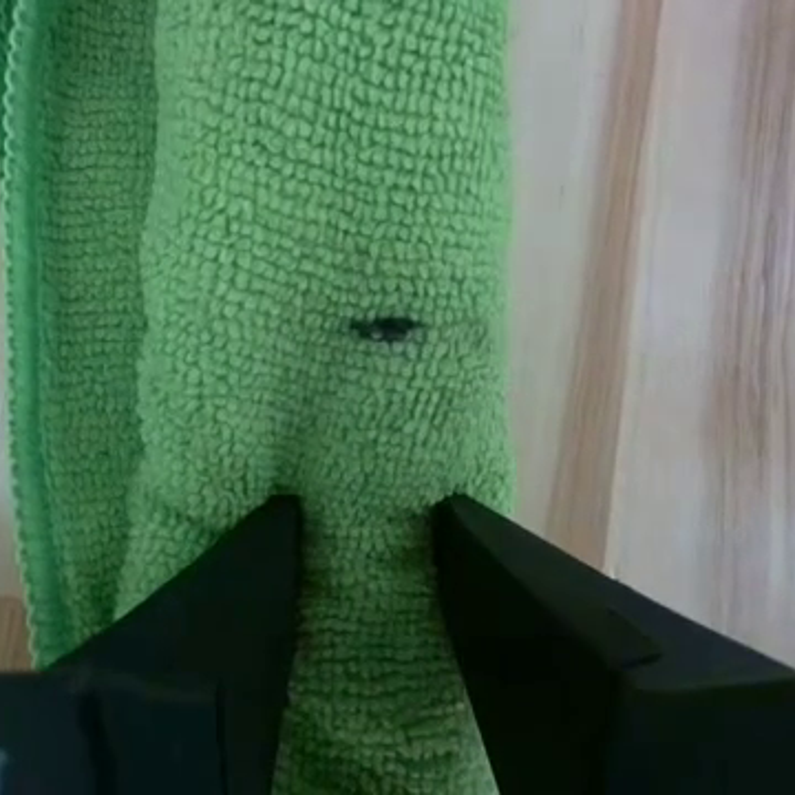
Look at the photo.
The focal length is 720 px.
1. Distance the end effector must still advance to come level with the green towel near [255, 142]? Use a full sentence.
The approach-axis offset between the TCP and the green towel near [255, 142] is 0.6 centimetres.
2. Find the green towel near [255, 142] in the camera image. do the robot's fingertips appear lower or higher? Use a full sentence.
The robot's fingertips are lower in the camera image.
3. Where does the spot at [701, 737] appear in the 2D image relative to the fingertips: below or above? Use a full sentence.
In the 2D image, the spot at [701, 737] is below the fingertips.
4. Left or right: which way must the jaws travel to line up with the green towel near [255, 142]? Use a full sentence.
With the gripper as reference, the green towel near [255, 142] sits to the left.
